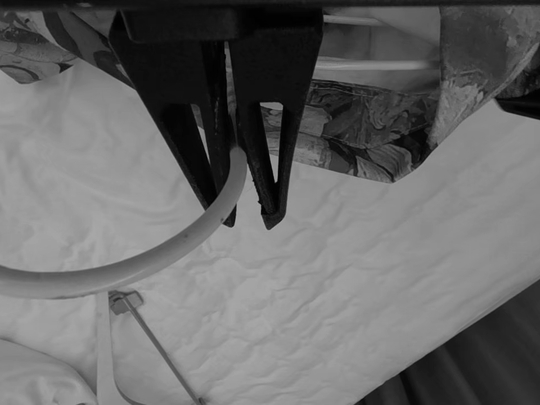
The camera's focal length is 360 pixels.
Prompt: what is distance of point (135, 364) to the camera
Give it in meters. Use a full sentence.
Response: In camera coordinates, point (135, 364) has a depth of 0.696 m.

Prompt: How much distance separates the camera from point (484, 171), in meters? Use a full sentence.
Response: Looking through the camera, point (484, 171) is about 0.546 m away.

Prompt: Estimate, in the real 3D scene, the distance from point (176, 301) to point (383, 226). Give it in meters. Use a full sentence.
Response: A straight line from point (176, 301) to point (383, 226) would be 0.373 m long.

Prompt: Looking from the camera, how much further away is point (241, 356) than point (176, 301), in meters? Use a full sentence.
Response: In this image, point (241, 356) is behind point (176, 301) by roughly 0.108 m.

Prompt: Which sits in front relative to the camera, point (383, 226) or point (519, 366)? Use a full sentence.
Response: Of point (383, 226) and point (519, 366), the lower depth value goes to point (383, 226).

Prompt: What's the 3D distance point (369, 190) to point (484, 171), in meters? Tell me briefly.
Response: Straight-line distance, point (369, 190) to point (484, 171): 0.179 m.

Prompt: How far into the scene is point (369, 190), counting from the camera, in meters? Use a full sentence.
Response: Looking through the camera, point (369, 190) is about 0.547 m away.

